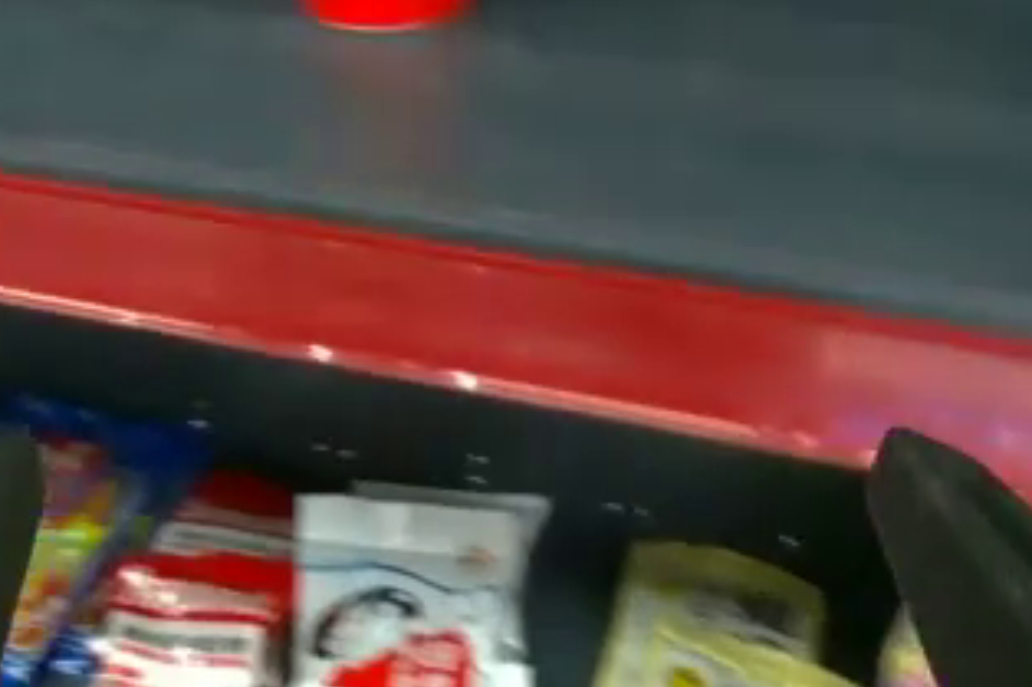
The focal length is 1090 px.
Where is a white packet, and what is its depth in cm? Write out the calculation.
Location: (405, 563)
Opposite edges: (296, 658), (492, 678)
Apparent size = sqrt((492 - 296)^2 + (678 - 658)^2) = 197 px
True size: about 12.1 cm
Depth = focal length * true size / apparent size = 1090 * 12.1 / 197 = 66.9 cm
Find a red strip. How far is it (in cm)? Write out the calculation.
Location: (760, 369)
Opposite edges: (362, 371), (384, 238)
Apparent size = sqrt((384 - 362)^2 + (371 - 238)^2) = 135 px
True size: about 3.7 cm
Depth = focal length * true size / apparent size = 1090 * 3.7 / 135 = 29.9 cm
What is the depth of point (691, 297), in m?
0.282
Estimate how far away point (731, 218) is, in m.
0.306
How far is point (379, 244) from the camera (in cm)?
29.9
